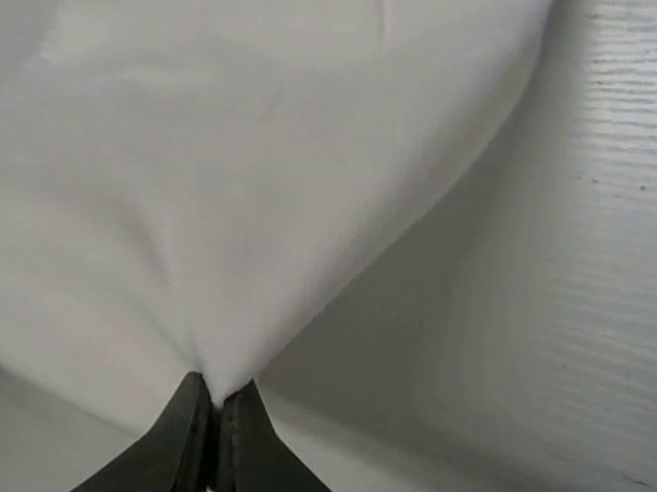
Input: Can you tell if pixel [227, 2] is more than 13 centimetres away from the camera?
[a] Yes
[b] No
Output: [a] Yes
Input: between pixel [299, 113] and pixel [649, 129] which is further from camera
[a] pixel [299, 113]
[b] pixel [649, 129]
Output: [a] pixel [299, 113]
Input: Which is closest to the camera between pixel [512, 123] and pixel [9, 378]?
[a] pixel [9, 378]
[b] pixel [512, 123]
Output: [b] pixel [512, 123]
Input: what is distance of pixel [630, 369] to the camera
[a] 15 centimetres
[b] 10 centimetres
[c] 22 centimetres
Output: [c] 22 centimetres
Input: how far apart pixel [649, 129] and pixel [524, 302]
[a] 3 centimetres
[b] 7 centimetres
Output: [b] 7 centimetres
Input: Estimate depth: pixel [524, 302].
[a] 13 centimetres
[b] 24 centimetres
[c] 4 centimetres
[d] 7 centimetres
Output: [b] 24 centimetres
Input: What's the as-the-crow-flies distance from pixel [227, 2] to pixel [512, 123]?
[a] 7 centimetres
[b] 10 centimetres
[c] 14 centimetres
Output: [c] 14 centimetres
